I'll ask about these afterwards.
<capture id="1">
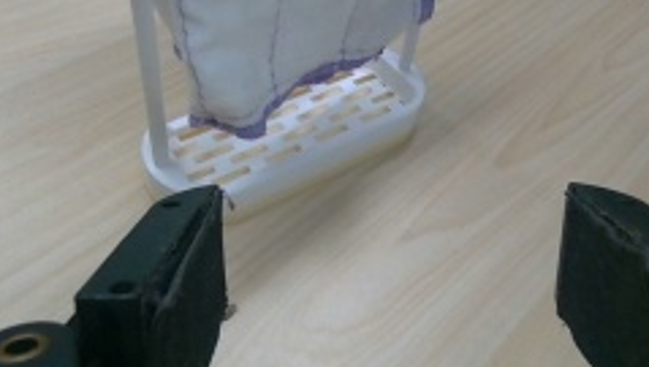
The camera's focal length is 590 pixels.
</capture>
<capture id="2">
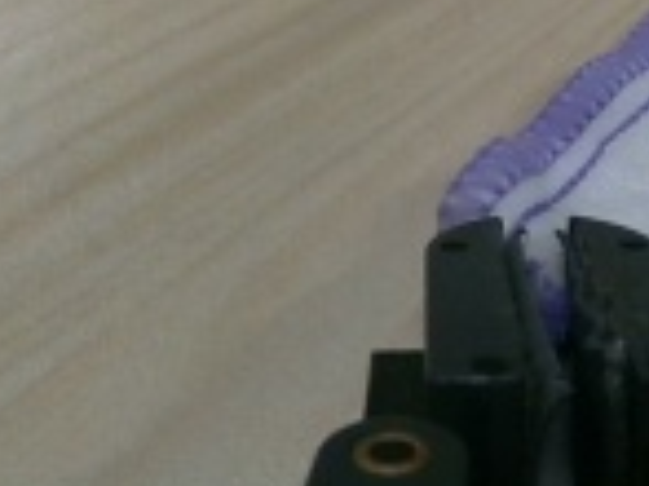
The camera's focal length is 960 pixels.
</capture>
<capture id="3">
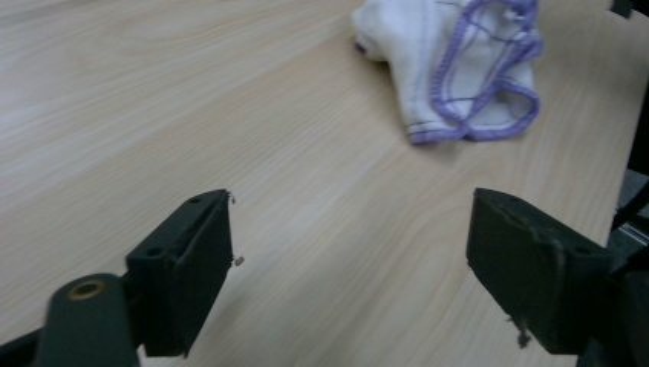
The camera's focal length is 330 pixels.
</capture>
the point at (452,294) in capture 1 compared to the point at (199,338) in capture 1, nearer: The point at (199,338) in capture 1.
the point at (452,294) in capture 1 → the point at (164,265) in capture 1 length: 231 mm.
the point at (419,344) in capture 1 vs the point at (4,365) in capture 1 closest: The point at (4,365) in capture 1.
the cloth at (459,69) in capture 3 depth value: 173 mm.
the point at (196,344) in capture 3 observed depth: 104 mm.
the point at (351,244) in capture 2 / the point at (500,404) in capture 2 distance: 56 mm.
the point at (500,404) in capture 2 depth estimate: 74 mm.
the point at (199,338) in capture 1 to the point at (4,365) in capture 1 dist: 26 mm.
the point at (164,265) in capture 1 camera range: 75 mm.
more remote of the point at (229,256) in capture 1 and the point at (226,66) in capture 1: The point at (229,256) in capture 1.
